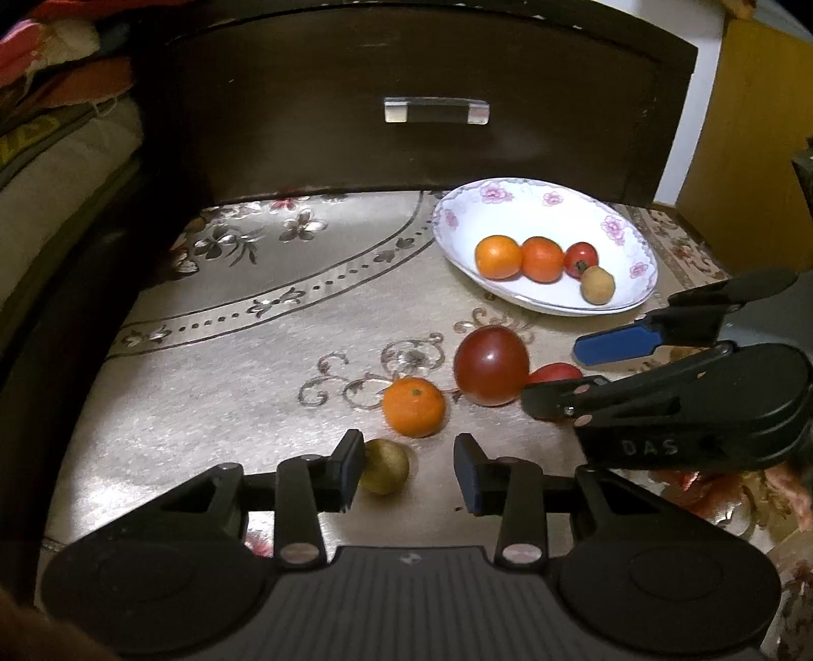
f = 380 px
> Is the red tomato-like fruit at <492, 363> small enough across to fit a 1 in opening?
Options: Yes | No
No
> How far back from the lens is the small red tomato at <580, 256>?
Options: 10 in | 16 in | 24 in
10 in
> Which of these two is further from the camera: the red tomato-like fruit at <492, 363>, the white flowered bowl?
Options: the red tomato-like fruit | the white flowered bowl
the white flowered bowl
